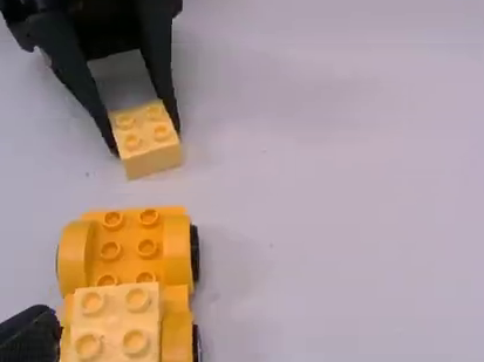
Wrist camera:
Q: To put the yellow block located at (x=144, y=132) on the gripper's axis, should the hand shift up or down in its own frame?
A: down
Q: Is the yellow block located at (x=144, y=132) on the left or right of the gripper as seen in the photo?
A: left
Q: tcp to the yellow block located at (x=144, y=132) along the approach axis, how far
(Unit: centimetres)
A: 16.4
